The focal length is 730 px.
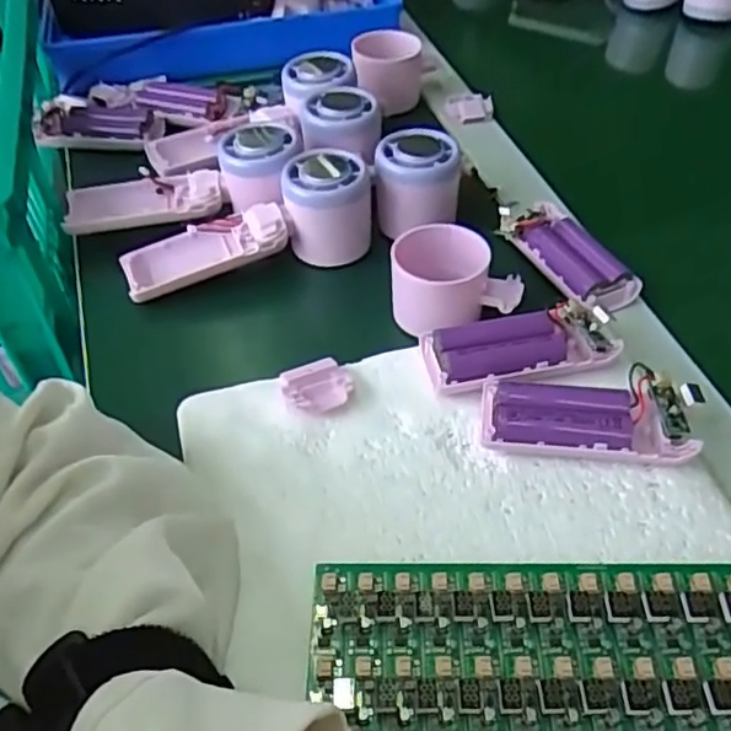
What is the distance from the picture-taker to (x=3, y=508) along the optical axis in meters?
0.28

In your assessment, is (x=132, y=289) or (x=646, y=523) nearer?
(x=646, y=523)

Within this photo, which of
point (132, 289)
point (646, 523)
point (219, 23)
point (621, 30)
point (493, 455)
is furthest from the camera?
point (621, 30)

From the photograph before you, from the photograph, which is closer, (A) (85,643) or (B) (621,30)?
(A) (85,643)

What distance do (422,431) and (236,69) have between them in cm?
45.7

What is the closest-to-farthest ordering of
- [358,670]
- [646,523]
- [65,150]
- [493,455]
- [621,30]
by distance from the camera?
1. [358,670]
2. [646,523]
3. [493,455]
4. [65,150]
5. [621,30]

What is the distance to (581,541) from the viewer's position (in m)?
0.32

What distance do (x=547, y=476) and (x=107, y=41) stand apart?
1.738ft

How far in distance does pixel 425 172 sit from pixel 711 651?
333mm

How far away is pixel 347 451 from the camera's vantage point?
0.37m

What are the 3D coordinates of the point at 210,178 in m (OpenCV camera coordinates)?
(-0.104, -0.121, 0.522)

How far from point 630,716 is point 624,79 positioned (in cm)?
74.6

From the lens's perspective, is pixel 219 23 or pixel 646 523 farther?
pixel 219 23

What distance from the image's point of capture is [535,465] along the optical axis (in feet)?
1.18

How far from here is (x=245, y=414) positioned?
0.39m

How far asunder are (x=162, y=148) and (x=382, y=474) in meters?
0.34

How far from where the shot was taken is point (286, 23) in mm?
688

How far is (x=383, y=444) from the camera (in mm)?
372

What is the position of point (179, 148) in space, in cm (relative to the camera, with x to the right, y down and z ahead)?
(-14.0, -15.8, 58.8)

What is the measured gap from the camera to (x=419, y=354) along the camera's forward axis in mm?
422

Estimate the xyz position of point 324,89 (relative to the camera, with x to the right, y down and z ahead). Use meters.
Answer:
(-0.029, -0.195, 0.573)

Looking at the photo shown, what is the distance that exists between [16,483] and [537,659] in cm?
21.9

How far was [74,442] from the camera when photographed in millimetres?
304
